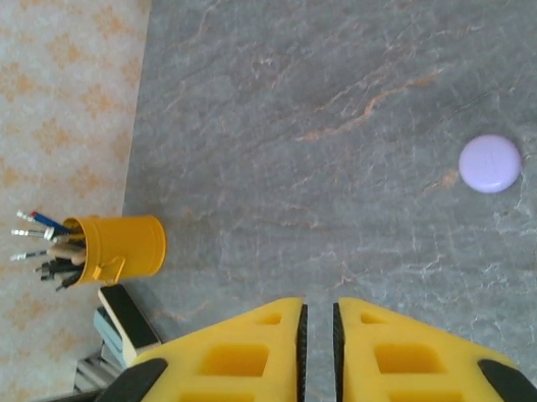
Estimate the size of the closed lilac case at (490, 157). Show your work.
Actual size ≈ 4.9 cm
Edges: (490, 134), (490, 192)
Apparent size = 192 - 134 = 58 px
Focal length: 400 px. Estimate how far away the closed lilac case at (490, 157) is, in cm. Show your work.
Distance = focal length * actual size / apparent size = 400 * 4.9 / 58 = 33.8 cm
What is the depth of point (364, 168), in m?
0.418
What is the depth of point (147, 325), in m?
0.592
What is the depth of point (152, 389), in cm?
5.6
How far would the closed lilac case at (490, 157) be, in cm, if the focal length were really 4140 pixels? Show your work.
Distance = focal length * actual size / apparent size = 4140 * 4.9 / 58 = 349.8 cm
